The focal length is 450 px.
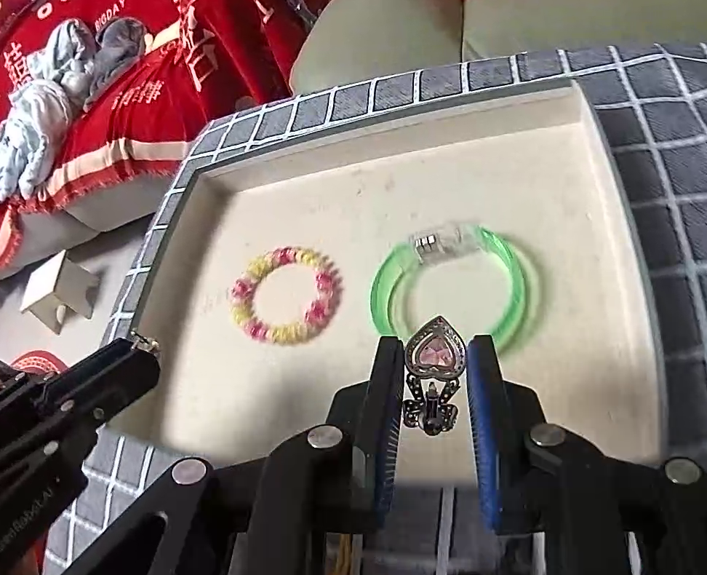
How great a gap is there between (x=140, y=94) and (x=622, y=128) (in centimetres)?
106.1

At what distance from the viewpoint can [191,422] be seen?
25.3cm

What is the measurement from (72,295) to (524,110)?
1.585 meters

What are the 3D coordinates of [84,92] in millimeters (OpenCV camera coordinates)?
(-877, -566, 1130)

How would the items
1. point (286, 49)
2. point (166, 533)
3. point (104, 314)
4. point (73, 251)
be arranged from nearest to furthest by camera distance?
point (166, 533)
point (286, 49)
point (104, 314)
point (73, 251)

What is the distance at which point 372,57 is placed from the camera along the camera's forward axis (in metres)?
0.517

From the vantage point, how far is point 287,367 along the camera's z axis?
0.785 ft

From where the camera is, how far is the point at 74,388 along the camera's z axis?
162 millimetres

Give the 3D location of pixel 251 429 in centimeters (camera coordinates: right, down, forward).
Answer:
(-5.7, 7.7, 23.1)

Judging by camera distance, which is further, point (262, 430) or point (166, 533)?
point (262, 430)

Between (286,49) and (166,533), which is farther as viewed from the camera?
(286,49)

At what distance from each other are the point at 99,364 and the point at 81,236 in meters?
1.477

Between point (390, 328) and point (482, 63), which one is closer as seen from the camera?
point (390, 328)

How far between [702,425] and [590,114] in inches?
6.47

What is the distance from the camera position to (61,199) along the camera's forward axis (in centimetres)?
113.8

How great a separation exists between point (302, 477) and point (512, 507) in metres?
0.034

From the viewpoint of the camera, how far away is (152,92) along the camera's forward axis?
91.1 centimetres

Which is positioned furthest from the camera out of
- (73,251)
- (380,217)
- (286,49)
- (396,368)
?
(73,251)

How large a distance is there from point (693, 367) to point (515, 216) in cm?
12.1

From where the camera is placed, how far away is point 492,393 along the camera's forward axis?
3.52 inches

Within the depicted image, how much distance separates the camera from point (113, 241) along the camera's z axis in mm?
1570

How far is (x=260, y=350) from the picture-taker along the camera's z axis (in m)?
0.254

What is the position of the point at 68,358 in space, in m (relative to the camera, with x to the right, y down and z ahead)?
(-1.042, 0.278, 1.370)
